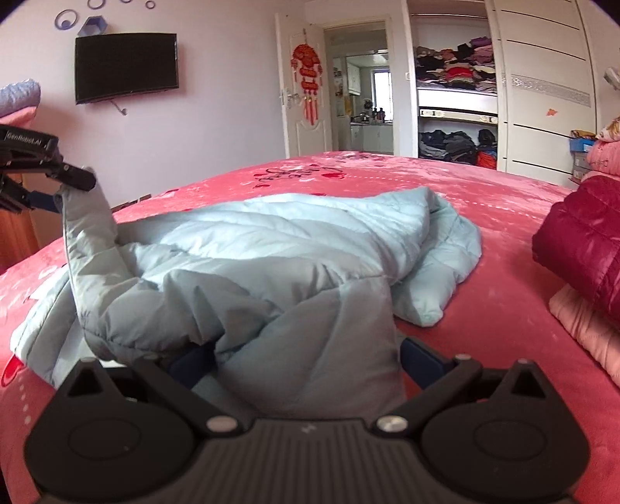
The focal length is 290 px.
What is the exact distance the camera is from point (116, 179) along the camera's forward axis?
1280 millimetres

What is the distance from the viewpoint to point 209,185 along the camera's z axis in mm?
783

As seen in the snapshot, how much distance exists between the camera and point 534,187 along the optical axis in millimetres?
719

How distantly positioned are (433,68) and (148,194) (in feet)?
7.448

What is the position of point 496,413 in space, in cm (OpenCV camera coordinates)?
(4.3, 3.3, 5.1)

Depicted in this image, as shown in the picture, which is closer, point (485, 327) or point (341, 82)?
point (485, 327)

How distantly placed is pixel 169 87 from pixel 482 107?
2133mm

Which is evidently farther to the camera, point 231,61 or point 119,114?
point 231,61

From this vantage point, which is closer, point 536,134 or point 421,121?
point 536,134

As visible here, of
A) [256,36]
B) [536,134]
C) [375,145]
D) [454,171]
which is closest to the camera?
[454,171]

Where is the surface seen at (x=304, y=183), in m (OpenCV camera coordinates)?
(-0.013, -0.205, 0.662)

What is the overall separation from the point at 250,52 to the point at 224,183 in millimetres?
1769

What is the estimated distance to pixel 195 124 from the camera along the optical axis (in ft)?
5.286

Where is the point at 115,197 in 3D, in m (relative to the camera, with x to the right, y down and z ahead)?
(-1.076, -0.406, 1.306)

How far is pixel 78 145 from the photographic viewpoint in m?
1.017

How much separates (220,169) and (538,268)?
1981mm

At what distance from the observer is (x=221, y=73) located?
1629 millimetres

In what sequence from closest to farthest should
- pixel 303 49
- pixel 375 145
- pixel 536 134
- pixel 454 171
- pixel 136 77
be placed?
pixel 454 171 → pixel 136 77 → pixel 536 134 → pixel 303 49 → pixel 375 145

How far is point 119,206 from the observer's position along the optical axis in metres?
1.335

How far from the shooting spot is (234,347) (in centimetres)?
11.4

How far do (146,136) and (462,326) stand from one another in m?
1.775

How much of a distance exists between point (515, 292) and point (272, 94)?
243.0 centimetres

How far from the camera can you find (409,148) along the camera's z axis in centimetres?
210.5
